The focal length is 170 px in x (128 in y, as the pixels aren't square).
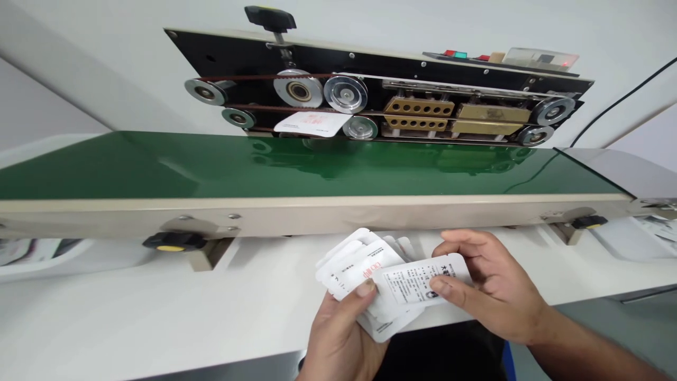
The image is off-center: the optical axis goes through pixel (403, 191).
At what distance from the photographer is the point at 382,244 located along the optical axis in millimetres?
177

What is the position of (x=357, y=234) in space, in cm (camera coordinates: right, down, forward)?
(-5.3, 6.6, 19.3)

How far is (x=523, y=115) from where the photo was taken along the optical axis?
0.25 metres

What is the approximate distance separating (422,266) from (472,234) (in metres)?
0.06

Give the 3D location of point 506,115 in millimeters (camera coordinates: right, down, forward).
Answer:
(149, -144, 245)

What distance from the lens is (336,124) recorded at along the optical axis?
19.0cm

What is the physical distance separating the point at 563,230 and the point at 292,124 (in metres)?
0.47

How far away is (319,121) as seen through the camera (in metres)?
0.19

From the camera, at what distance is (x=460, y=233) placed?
6.11 inches

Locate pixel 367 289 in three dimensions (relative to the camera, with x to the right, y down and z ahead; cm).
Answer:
(-3.4, 12.1, 15.7)

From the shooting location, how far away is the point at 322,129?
0.588 ft

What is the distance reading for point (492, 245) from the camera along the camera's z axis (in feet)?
0.49

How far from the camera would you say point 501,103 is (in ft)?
0.85

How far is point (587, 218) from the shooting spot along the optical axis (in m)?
0.24

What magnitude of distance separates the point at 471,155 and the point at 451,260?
0.26 meters
